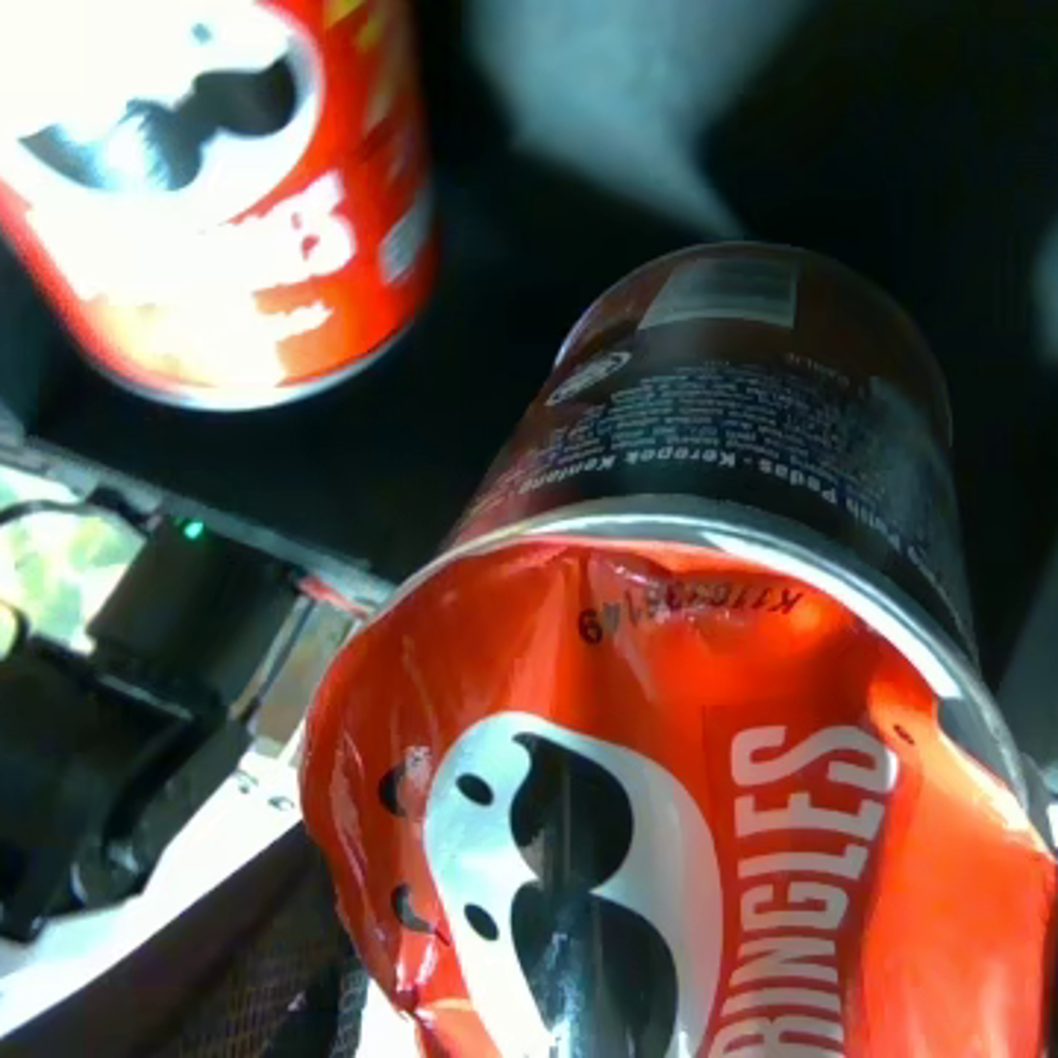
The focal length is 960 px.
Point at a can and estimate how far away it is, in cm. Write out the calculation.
Position in the image: (671, 821)
Edges: (341, 654), (970, 648)
Span in the image = √((970 − 341)² + (654 − 648)²) = 629 px
Physical span ≈ 5.1 cm
Depth = focal length × physical span / span in the image = 960 × 5.1 / 629 = 7.8 cm
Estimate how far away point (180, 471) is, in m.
0.183
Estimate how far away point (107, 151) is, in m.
0.112
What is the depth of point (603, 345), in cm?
12.0
